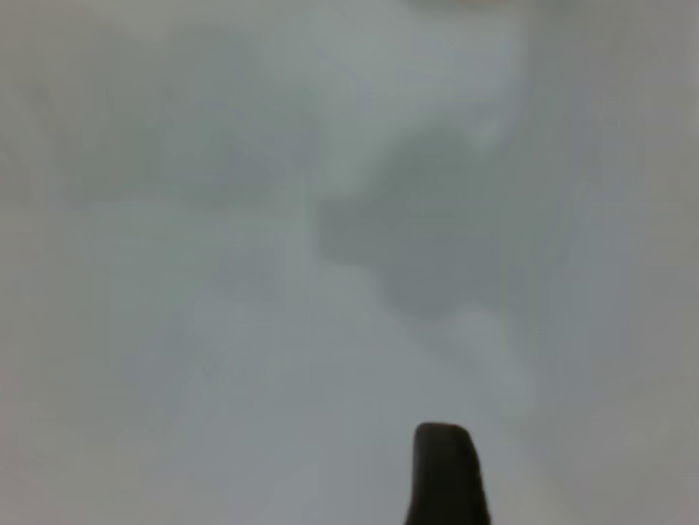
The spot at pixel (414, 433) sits 11.9 inches from the camera.
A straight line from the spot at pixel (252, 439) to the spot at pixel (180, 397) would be 1.2 inches long.
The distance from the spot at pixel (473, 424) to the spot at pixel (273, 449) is 2.8 inches.
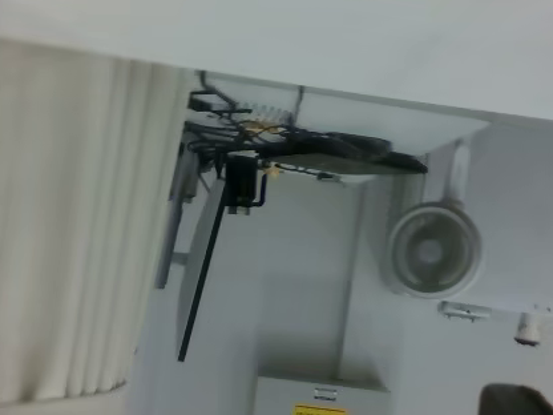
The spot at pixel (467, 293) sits 105.5 inches from the camera.
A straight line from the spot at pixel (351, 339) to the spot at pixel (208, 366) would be 20.7 inches long.
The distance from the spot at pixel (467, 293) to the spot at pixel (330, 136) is 52.7 inches.
